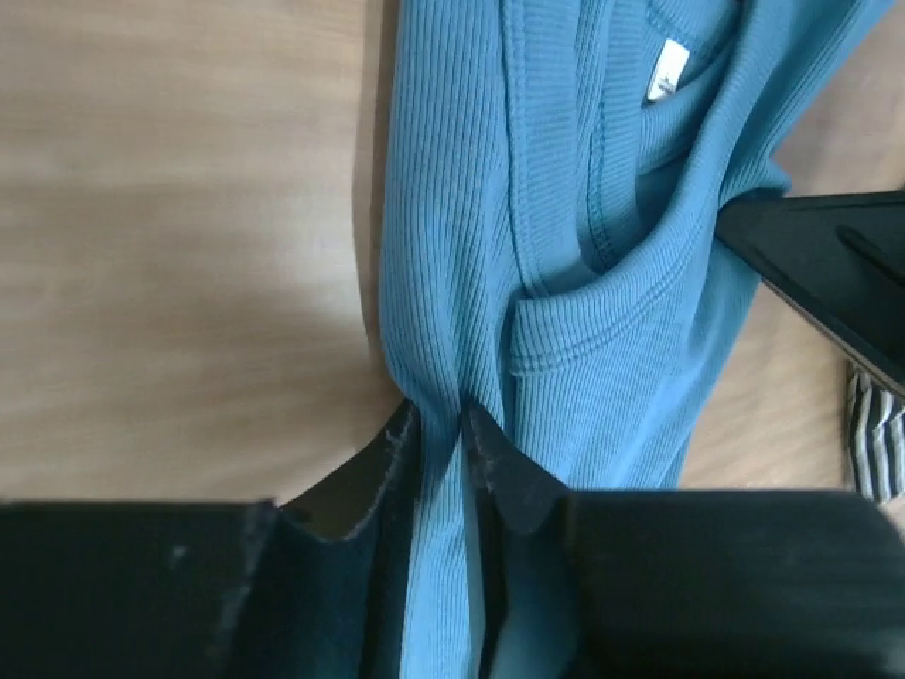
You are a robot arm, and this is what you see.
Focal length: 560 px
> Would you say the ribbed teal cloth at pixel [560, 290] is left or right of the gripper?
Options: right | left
right
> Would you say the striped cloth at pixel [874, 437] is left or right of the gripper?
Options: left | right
right
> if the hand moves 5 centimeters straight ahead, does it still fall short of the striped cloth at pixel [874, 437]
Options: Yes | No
Yes
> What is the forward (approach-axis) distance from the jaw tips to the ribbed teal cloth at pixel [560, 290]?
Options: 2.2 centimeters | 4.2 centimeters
2.2 centimeters
